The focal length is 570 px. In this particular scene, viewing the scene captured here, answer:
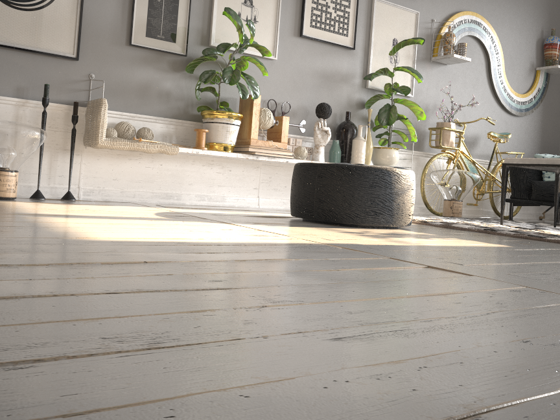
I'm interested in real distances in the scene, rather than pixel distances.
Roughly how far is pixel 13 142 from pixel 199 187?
1423 mm

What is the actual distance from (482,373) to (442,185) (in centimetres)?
450

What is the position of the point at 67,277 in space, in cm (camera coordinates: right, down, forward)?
(-42, 13, 114)

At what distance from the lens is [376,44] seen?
500 centimetres

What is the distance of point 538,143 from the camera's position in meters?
6.57

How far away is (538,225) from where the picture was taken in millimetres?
4623

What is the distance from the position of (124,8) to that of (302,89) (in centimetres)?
155

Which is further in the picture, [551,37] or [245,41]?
[551,37]

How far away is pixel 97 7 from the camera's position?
3631mm

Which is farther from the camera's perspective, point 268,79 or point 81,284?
point 268,79

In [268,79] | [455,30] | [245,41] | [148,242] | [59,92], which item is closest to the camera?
[148,242]

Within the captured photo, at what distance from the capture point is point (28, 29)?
3393 mm

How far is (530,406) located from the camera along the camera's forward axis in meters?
0.63

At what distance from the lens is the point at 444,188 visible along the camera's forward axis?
5.06 meters

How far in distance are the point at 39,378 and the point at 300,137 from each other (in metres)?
4.10

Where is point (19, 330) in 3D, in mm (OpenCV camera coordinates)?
(-342, 158, 761)

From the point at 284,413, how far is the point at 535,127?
6.71 m

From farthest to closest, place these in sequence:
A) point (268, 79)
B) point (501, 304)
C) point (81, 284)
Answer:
point (268, 79), point (501, 304), point (81, 284)

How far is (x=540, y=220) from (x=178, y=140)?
4.46m

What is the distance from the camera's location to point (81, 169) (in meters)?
3.67

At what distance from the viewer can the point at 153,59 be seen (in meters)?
3.88

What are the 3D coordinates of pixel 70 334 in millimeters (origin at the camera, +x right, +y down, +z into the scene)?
(-275, 163, 765)

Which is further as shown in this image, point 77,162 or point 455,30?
point 455,30
